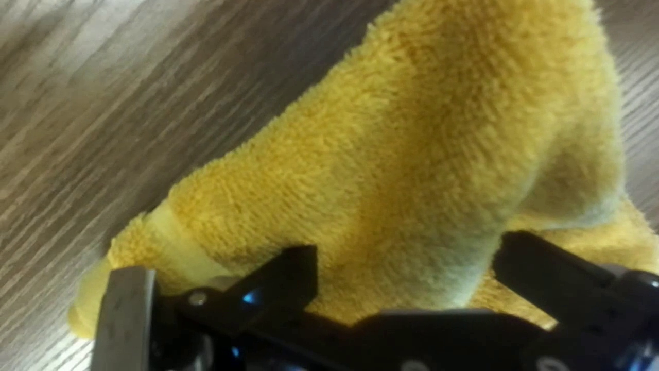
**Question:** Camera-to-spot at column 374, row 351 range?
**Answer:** approx. 7.7 centimeters

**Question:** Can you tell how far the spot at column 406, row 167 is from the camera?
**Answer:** approx. 11.5 centimeters

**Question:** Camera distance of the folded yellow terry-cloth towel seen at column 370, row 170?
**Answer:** approx. 11.7 centimeters

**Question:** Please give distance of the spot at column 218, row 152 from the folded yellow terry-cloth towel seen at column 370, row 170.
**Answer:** approx. 5.6 centimeters

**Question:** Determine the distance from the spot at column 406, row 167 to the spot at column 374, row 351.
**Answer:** approx. 5.7 centimeters

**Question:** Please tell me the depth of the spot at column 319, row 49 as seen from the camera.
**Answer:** approx. 12.5 centimeters

